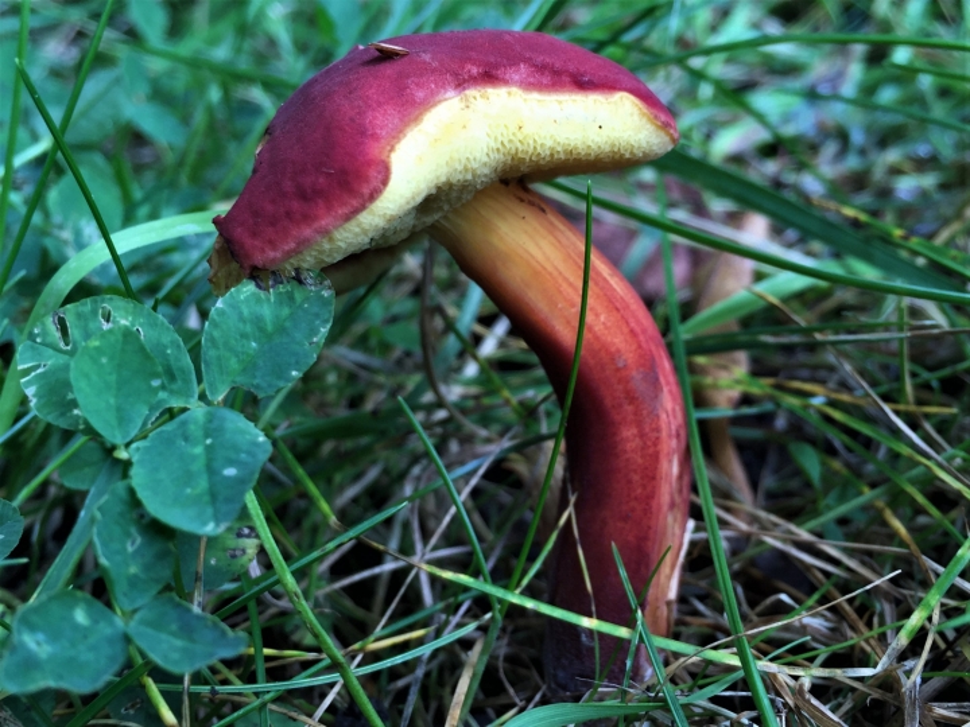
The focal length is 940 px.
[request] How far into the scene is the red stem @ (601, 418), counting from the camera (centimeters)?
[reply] 12.4
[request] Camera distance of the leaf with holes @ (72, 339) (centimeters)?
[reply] 10.4
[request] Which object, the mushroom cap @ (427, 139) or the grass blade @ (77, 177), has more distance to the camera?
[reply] grass blade
